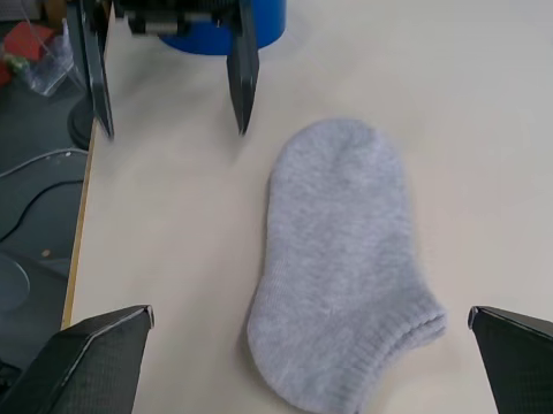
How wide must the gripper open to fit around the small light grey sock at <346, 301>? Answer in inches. The small light grey sock at <346, 301> measures 3in across.
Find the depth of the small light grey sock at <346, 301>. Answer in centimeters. In camera coordinates, the small light grey sock at <346, 301> has a depth of 21cm.
